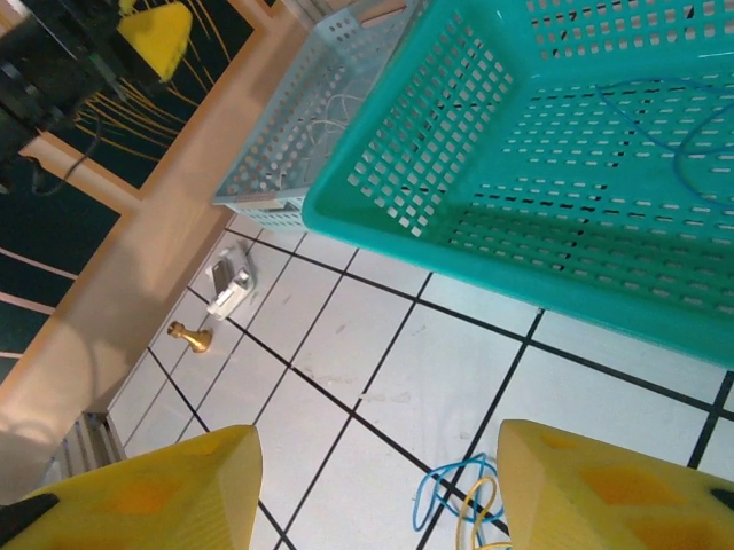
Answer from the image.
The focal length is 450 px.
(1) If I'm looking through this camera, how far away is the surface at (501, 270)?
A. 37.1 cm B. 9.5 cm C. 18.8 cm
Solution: C.
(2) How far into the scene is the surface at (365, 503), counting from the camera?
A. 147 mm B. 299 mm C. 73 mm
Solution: B.
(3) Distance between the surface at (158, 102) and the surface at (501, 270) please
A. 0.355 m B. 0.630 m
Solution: B.
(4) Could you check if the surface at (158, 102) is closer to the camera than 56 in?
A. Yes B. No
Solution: A.
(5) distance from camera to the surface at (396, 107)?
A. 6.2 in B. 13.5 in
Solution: B.
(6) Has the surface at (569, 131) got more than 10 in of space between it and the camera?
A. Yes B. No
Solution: A.
